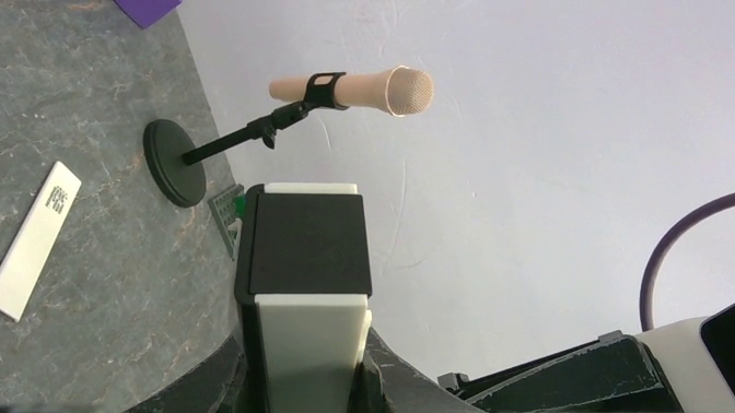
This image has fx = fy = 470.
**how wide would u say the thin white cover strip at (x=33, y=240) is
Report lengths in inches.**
roughly 1.1 inches

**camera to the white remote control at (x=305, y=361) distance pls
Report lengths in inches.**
The depth is 3.7 inches.

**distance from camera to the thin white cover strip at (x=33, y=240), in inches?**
14.4 inches, roughly.

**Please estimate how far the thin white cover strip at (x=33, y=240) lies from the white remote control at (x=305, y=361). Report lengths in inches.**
Best guess: 13.8 inches.

